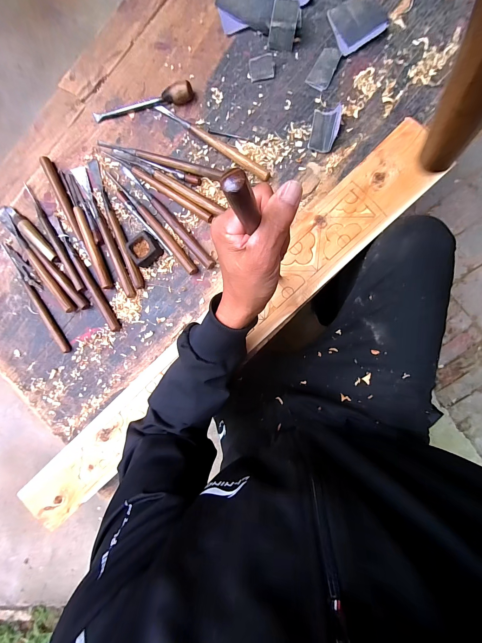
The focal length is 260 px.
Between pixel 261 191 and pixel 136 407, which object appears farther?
pixel 136 407

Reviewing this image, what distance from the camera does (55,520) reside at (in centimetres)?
50.1

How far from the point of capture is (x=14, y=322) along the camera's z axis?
537mm

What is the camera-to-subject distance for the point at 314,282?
412mm

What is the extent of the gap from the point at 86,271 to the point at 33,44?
126.2 centimetres

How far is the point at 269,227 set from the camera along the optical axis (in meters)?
0.210

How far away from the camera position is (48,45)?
3.433 ft

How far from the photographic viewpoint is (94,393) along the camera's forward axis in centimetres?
51.2

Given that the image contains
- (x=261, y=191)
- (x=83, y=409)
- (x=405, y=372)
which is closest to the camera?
(x=261, y=191)

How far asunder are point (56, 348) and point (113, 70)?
53.0cm

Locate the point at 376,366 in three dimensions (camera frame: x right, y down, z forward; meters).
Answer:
(0.219, 0.072, 0.426)

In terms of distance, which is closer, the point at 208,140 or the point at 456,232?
the point at 208,140

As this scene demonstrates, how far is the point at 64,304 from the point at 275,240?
0.464 m

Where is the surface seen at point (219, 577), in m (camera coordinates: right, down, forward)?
(-0.015, 0.180, 0.186)

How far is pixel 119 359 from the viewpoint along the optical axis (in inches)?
19.70

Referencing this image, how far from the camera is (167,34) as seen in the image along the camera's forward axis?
18.31 inches

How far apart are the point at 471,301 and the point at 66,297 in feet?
3.613

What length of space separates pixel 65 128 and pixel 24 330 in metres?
0.398

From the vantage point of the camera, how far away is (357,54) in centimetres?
42.0

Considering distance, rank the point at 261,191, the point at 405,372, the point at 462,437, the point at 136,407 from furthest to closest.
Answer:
the point at 462,437
the point at 136,407
the point at 405,372
the point at 261,191

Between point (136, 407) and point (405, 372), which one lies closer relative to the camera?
point (405, 372)

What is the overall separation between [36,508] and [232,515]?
0.506 meters

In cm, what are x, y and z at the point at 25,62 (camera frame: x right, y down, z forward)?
(-85.7, -103.1, 105.1)
